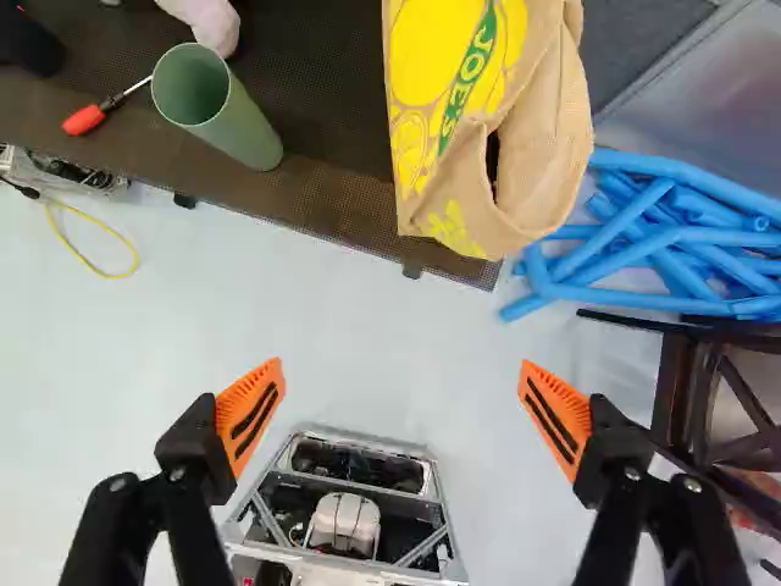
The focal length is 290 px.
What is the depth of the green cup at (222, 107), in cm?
32.5
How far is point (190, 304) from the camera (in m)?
1.106
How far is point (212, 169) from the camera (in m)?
0.466
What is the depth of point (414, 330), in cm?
114.4
